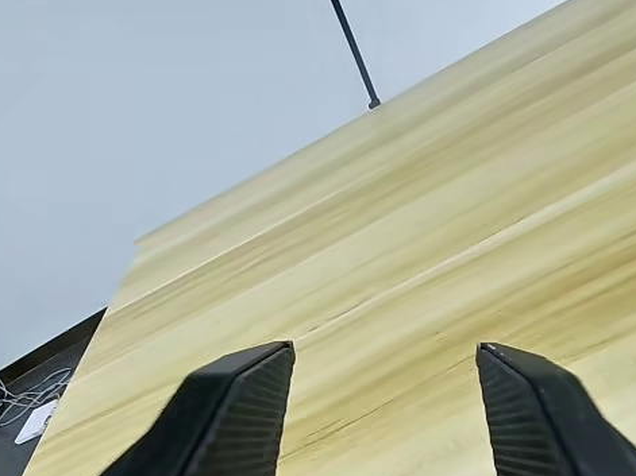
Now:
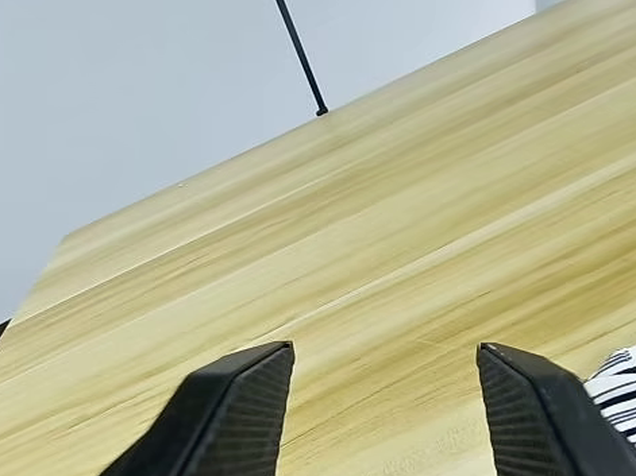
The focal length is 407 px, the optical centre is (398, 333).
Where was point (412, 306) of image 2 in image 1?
[487, 282]
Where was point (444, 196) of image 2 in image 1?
[512, 174]
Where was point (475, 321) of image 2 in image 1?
[559, 292]
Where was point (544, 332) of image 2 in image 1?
[635, 299]
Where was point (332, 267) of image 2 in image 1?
[401, 249]
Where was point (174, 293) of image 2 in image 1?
[251, 281]
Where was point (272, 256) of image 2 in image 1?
[340, 243]
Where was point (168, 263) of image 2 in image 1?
[242, 255]
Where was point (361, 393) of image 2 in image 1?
[441, 365]
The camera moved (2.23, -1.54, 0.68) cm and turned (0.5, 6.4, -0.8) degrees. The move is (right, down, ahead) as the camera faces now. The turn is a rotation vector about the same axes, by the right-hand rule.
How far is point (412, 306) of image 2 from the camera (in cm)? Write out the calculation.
Match in image 1: (487, 282)
Lens distortion: small
With the camera's turn undone = (487, 282) rotated by (-0.5, -6.4, 0.8) degrees = (441, 287)
Shift in x = 441 − 412 = 29 px
Pixels from centre = 441 − 398 = 43 px
Depth = (focal length × move right − pixels from centre × move ahead) / shift = (407 × 2.23 − 43 × 0.68) / 29 = (907.61 − 29.24) / 29 = 878.37 / 29 = 30.3 cm
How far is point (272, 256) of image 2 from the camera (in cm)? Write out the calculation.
Match in image 1: (340, 243)
Lens distortion: small
With the camera's turn undone = (340, 243) rotated by (-0.5, -6.4, 0.8) degrees = (294, 244)
Shift in x = 294 − 272 = 22 px
Pixels from centre = 294 − 398 = -104 px
Depth = (focal length × move right − pixels from centre × move ahead) / shift = (407 × 2.23 − (-104) × 0.68) / 22 = (907.61 − (-70.72)) / 22 = 978.33 / 22 = 44.5 cm
